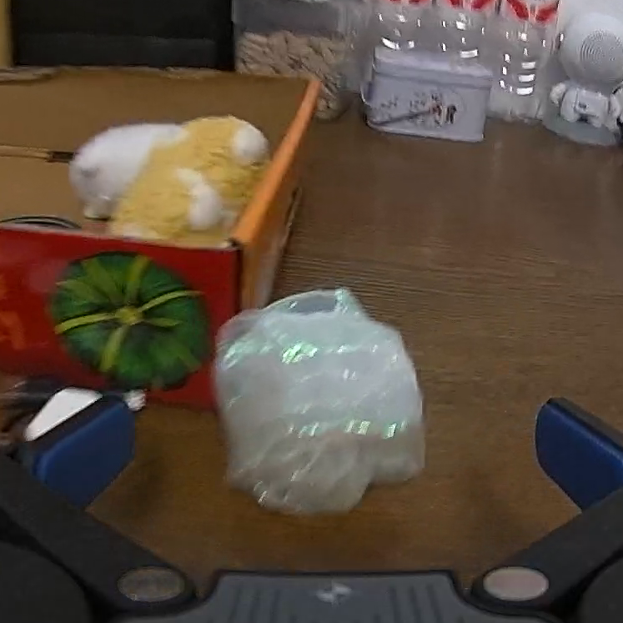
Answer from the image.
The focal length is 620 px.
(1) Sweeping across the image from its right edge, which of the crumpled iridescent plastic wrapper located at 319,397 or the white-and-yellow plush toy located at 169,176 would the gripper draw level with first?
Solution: the crumpled iridescent plastic wrapper
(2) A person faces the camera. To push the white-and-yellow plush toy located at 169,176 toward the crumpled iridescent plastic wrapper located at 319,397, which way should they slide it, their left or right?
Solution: left
